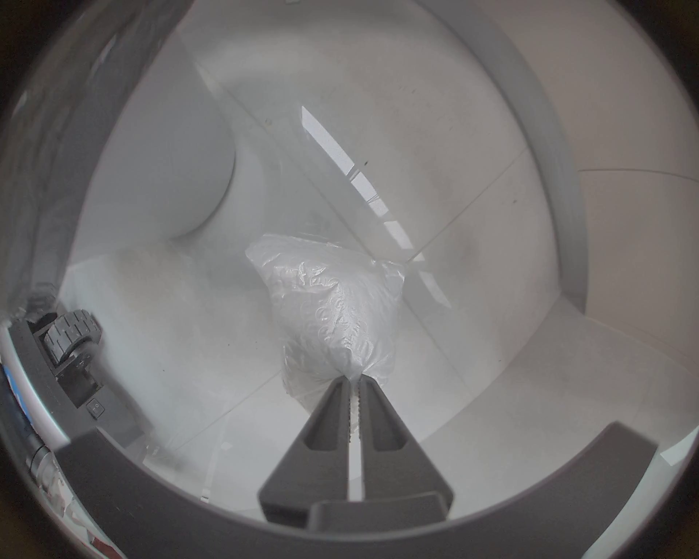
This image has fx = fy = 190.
Input: Which is closest to the camera between the spot at pixel 188,250 and the spot at pixel 218,429?
Output: the spot at pixel 188,250
Input: Let me know the depth of the spot at pixel 229,325. Roughly is fine.
Output: 0.24 m
Input: depth of the spot at pixel 397,163
Roughly is fine.
Output: 0.22 m
Input: I want to know how far the spot at pixel 431,133 is from the camera. Roughly is fine.
Output: 0.22 m
Input: How far away does the spot at pixel 206,416 sit from the point where this was shot? Roughly is fine.
Output: 0.27 m
Input: Depth reading at the spot at pixel 364,245? Roughly is fine.
Output: 0.25 m
